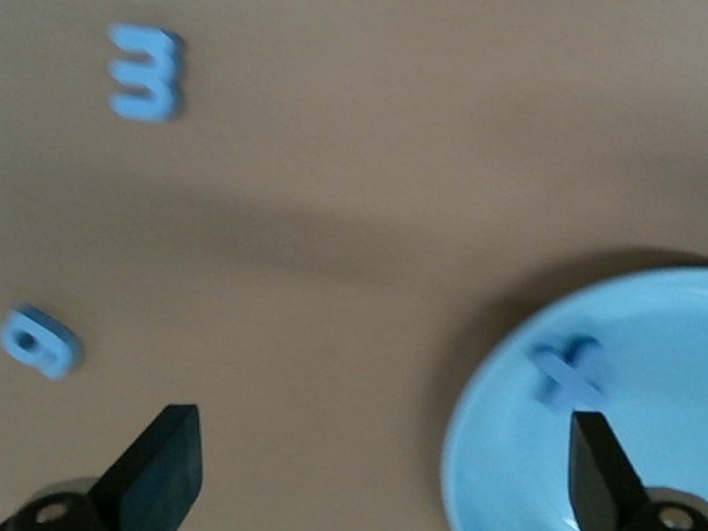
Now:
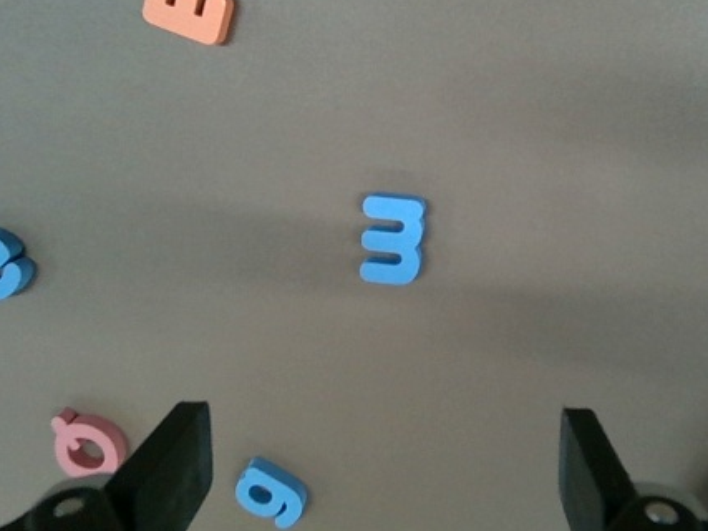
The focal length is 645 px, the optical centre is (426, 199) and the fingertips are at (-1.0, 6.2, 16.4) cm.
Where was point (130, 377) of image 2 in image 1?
out of view
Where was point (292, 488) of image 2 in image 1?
[61, 337]
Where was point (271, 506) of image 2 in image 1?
[40, 355]
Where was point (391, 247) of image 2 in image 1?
[141, 81]
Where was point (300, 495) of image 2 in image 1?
[70, 345]
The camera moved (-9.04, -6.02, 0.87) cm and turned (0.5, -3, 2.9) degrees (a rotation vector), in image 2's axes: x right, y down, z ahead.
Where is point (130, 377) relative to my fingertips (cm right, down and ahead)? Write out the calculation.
In image 1: out of view, so can't triangulate
Depth: about 29.9 cm
Right of the camera: about -13.9 cm
Down from the camera: about 8.3 cm
From the fingertips = (right, down, depth) - fingertips = (-13.9, 8.3, 29.9) - (-1.0, 6.2, 16.4) = (-12.9, 2.1, 13.5) cm
Would closing now pinch that exact spot? no
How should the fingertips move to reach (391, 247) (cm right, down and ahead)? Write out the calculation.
In image 1: (141, 81)
Lens distortion: small
Without the rotation = (141, 81) rotated by (-0.5, 3, -2.9) degrees = (176, 103)
Disparity in x = 176 - 391 = -215 px
Pixels from centre = 176 - 426 = -250 px
Depth = (focal length * move right - pixels from centre * move ahead) / disparity = (645 * (-9.04) - (-250) * 0.87) / (-215) = (-5830.8 - (-217.5)) / (-215) = -5613.3 / (-215) = 26.1 cm
Right of the camera = (x - centre x) * depth / focal length = (391 - 426) * 26.1 / 645 = -1.4 cm
Down from the camera = (y - centre y) * depth / focal length = (247 - 199) * 26.1 / 645 = 1.9 cm
From the fingertips = (right, down, depth) - fingertips = (-1.4, 1.9, 26.1) - (-1.0, 6.2, 16.4) = (-0.4, -4.3, 9.7) cm
Would closing now pinch that exact spot? no
